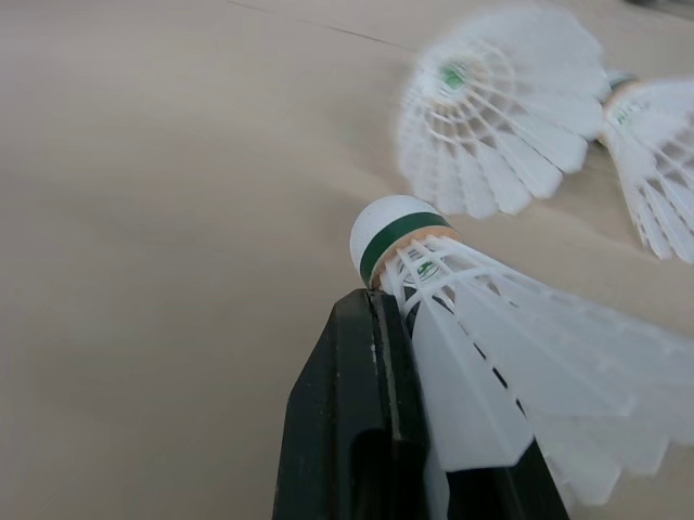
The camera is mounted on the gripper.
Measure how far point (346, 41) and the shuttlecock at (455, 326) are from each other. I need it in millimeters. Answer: Somewhere around 196 millimeters.
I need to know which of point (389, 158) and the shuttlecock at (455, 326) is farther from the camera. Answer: Point (389, 158) is further away.
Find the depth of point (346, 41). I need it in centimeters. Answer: About 22.1 centimeters from the camera.
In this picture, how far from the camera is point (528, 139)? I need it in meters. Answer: That's 0.149 meters.
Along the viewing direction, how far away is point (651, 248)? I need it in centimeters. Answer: It's about 14.2 centimeters away.
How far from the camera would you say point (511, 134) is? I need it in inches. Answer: Close to 6.0 inches.
